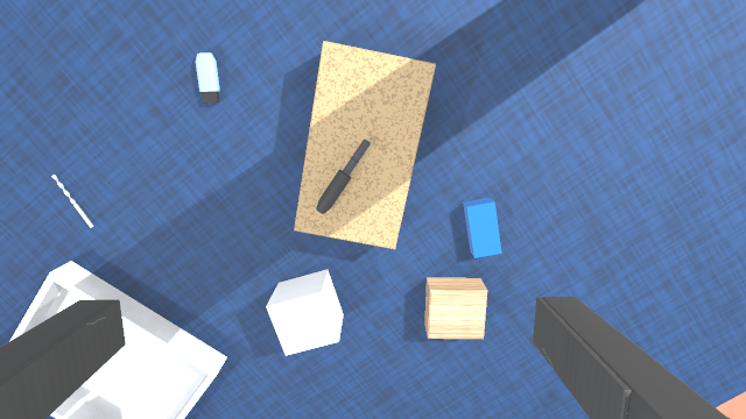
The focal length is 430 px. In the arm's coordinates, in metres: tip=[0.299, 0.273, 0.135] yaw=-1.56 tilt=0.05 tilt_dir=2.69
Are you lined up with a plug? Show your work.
Plug: at (340, 179)
Going straight down, the gripper lands at: (361, 173)
Offset right in the image ~ -0.015 m
Offset up in the image ~ -0.003 m
Image right, in the arm's axes = (cos(yaw), sin(yaw)) = (cos(-1.56), sin(-1.56)) = (0.011, -1.000)
Image up, in the arm's axes = (-sin(yaw), cos(yaw)) = (1.000, 0.011)
Move = offset right * image right + offset up * image up = -0.015 * (0.011, -1.000) + (-0.003) * (1.000, 0.011) = (-0.003, 0.015) m
Goal = tip + move = (0.299, 0.273) + (-0.003, 0.015) = (0.296, 0.288) m
Distance to move = sqrt((-0.003)**2 + 0.015**2) = 0.015 m
Lined up (within 0.02 m)? 0.015 < 0.02, so yes
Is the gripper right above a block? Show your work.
Block: at (483, 227)
Going straight down, the gripper lands at: (361, 173)
Offset right in the image ~ 0.103 m
Offset up in the image ~ -0.052 m
Image right, in the arm's axes = (cos(yaw), sin(yaw)) = (cos(-1.56), sin(-1.56)) = (0.011, -1.000)
Image up, in the arm's axes = (-sin(yaw), cos(yaw)) = (1.000, 0.011)
Move = offset right * image right + offset up * image up = 0.103 * (0.011, -1.000) + (-0.052) * (1.000, 0.011) = (-0.051, -0.104) m
Goal = tip + move = (0.299, 0.273) + (-0.051, -0.104) = (0.248, 0.169) m
Distance to move = sqrt((-0.051)**2 + (-0.104)**2) = 0.116 m
Lined up (within 0.02 m)? 0.116 >= 0.02, so no
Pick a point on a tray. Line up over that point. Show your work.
Tray: at (139, 364)
Going straight down, the gripper lands at: (361, 173)
Offset right in the image ~ -0.224 m
Offset up in the image ~ -0.201 m
Image right, in the arm's axes = (cos(yaw), sin(yaw)) = (cos(-1.56), sin(-1.56)) = (0.011, -1.000)
Image up, in the arm's axes = (-sin(yaw), cos(yaw)) = (1.000, 0.011)
Move = offset right * image right + offset up * image up = -0.224 * (0.011, -1.000) + (-0.201) * (1.000, 0.011) = (-0.203, 0.222) m
Goal = tip + move = (0.299, 0.273) + (-0.203, 0.222) = (0.096, 0.495) m
Distance to move = sqrt((-0.203)**2 + 0.222**2) = 0.301 m
Lined up before moving (within 0.02 m)? 0.301 >= 0.02, so no
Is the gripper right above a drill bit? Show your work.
Drill bit: at (72, 201)
Going straight down, the gripper lands at: (361, 173)
Offset right in the image ~ -0.261 m
Offset up in the image ~ -0.033 m
Image right, in the arm's axes = (cos(yaw), sin(yaw)) = (cos(-1.56), sin(-1.56)) = (0.011, -1.000)
Image up, in the arm's axes = (-sin(yaw), cos(yaw)) = (1.000, 0.011)
Move = offset right * image right + offset up * image up = -0.261 * (0.011, -1.000) + (-0.033) * (1.000, 0.011) = (-0.036, 0.261) m
Goal = tip + move = (0.299, 0.273) + (-0.036, 0.261) = (0.263, 0.534) m
Distance to move = sqrt((-0.036)**2 + 0.261**2) = 0.263 m
Lined up (within 0.02 m)? 0.263 >= 0.02, so no
